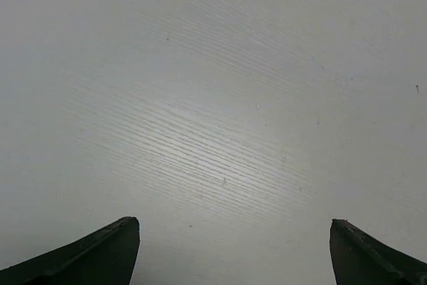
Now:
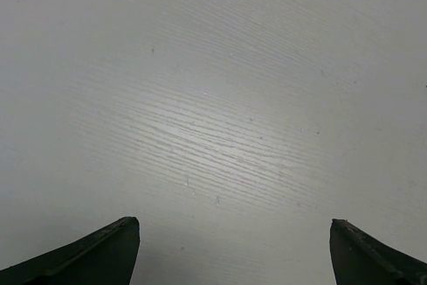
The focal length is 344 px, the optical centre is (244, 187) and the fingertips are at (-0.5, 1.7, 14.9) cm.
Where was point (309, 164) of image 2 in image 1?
[309, 151]
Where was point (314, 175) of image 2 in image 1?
[314, 162]
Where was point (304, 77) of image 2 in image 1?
[306, 71]
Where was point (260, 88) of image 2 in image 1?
[265, 80]
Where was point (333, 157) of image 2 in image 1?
[332, 147]
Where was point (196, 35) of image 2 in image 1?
[207, 28]
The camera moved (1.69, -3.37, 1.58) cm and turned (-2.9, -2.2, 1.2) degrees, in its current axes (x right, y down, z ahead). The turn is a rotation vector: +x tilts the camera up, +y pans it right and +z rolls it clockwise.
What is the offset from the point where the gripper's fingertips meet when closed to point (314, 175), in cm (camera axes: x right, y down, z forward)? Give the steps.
Match in image 1: (314, 162)
Lens distortion: small
Without the rotation = (314, 162) rotated by (2.9, 2.2, -1.2) degrees = (328, 142)
Shift in y = 142 − 175 = -33 px
Pixels from centre = 142 − 187 = -45 px
Depth = (focal length × move down − pixels from centre × move ahead) / shift = (344 × (-3.37) − (-45) × 1.58) / (-33) = (-1159.28 − (-71.1)) / (-33) = -1088.18 / (-33) = 33.0 cm
Right of the camera = (x − centre x) × depth / focal length = (314 − 244) × 33.0 / 344 = 6.7 cm
Down from the camera = (y − centre y) × depth / focal length = (175 − 187) × 33.0 / 344 = -1.2 cm
Offset = (right, down, depth) − fingertips = (6.7, -1.2, 33.0) − (-0.5, 1.7, 14.9) = (7.2, -2.9, 18.1) cm
Between the fingers? no
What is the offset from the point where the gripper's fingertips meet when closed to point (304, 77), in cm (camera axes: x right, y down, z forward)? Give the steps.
Match in image 1: (306, 71)
Lens distortion: small
Without the rotation = (306, 71) rotated by (2.9, 2.2, -1.2) degrees = (318, 49)
Shift in y = 49 − 77 = -28 px
Pixels from centre = 49 − 187 = -138 px
Depth = (focal length × move down − pixels from centre × move ahead) / shift = (344 × (-3.37) − (-138) × 1.58) / (-28) = (-1159.28 − (-218.04)) / (-28) = -941.24 / (-28) = 33.6 cm
Right of the camera = (x − centre x) × depth / focal length = (304 − 244) × 33.6 / 344 = 5.9 cm
Down from the camera = (y − centre y) × depth / focal length = (77 − 187) × 33.6 / 344 = -10.7 cm
Offset = (right, down, depth) − fingertips = (5.9, -10.7, 33.6) − (-0.5, 1.7, 14.9) = (6.4, -12.4, 18.7) cm
Between the fingers? no
